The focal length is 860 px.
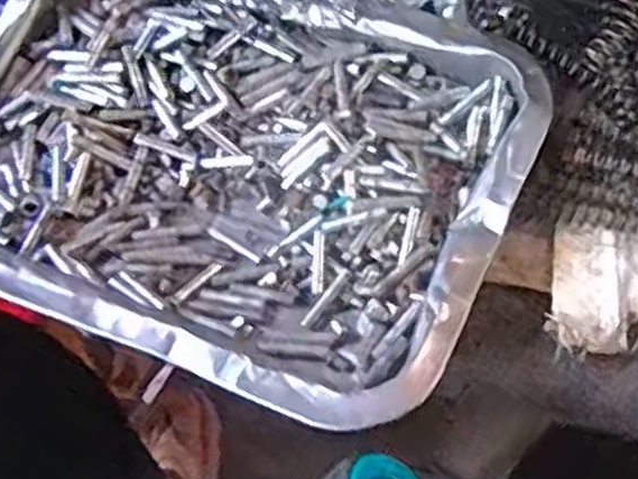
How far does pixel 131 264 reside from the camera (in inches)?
14.83

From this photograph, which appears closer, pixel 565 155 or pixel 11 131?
pixel 565 155

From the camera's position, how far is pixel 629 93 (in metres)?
0.34

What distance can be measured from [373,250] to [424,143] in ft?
0.18

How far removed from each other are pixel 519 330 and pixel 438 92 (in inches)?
4.47

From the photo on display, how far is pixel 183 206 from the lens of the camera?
392 millimetres

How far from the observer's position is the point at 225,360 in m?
0.32

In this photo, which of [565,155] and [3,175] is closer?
[565,155]

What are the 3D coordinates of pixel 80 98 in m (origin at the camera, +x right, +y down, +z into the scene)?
(-0.106, -0.065, 0.407)

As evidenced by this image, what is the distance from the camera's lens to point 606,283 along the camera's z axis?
13.26 inches

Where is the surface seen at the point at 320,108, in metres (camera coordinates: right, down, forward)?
(0.001, -0.059, 0.387)

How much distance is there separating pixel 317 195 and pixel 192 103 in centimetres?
7.6

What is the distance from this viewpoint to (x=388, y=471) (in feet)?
0.82

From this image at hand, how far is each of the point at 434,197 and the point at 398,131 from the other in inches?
1.44

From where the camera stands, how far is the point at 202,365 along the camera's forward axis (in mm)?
323

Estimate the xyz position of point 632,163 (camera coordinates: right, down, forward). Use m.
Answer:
(0.131, -0.032, 0.346)

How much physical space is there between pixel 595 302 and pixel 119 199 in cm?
20.9

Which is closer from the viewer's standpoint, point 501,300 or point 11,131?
point 501,300

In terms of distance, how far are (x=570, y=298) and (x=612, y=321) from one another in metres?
0.02

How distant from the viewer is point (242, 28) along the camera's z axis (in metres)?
0.41

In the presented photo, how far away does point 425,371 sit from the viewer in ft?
1.00
